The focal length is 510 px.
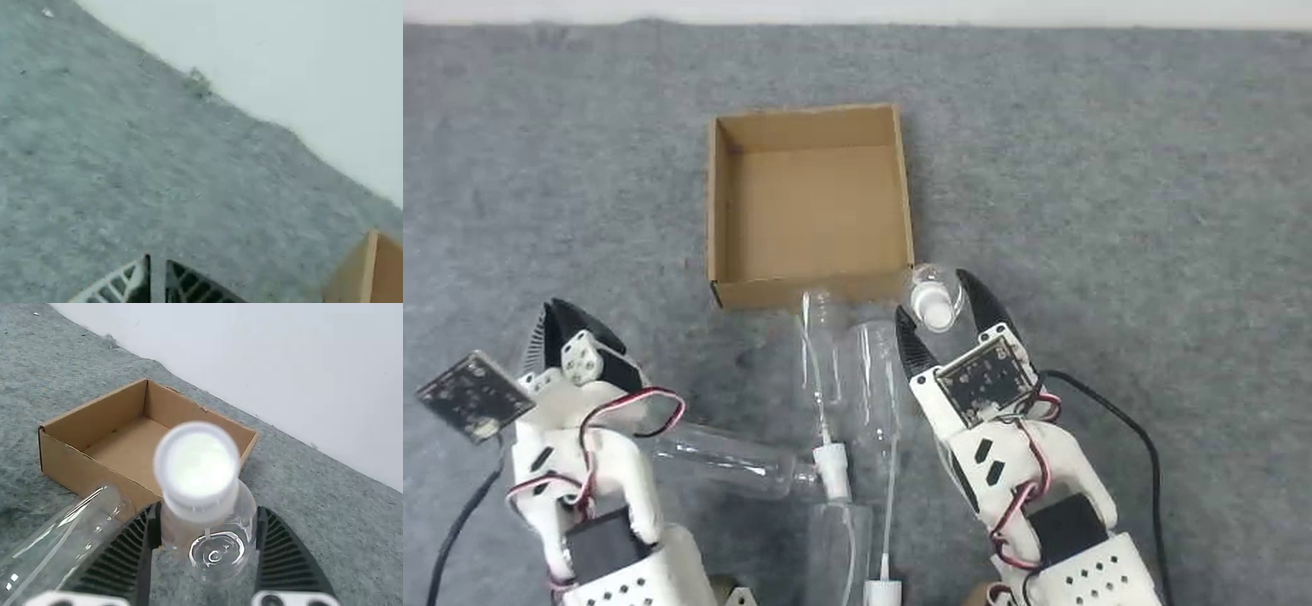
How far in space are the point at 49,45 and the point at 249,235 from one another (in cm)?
20.5

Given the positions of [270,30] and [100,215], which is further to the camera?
[270,30]

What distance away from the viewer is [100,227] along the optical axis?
0.279 m

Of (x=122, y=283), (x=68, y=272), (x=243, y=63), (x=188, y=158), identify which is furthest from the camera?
(x=243, y=63)

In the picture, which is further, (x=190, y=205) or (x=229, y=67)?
(x=229, y=67)

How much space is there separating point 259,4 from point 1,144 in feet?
0.932

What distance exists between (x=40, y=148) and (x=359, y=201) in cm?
25.6

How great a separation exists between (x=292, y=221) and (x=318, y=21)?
0.200 metres

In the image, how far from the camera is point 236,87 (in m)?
0.513

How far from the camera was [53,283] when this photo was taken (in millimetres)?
246

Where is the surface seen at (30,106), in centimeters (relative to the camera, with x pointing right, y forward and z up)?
(-10.8, 33.1, 2.8)

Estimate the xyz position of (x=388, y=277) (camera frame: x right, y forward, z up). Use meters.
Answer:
(0.117, 0.314, -0.078)

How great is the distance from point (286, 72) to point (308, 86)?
0.025m

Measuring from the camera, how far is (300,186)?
400 mm

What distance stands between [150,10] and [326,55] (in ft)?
0.594

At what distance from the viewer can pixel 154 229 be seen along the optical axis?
11.63 inches

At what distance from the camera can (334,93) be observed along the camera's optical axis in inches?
18.81

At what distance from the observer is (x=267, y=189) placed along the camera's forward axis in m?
0.376

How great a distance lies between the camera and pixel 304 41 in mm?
479

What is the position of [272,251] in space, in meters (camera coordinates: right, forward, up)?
(0.045, 0.325, -0.064)

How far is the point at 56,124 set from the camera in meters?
0.328

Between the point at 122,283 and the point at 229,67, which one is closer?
the point at 122,283

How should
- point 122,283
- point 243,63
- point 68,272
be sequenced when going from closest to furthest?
point 122,283 → point 68,272 → point 243,63
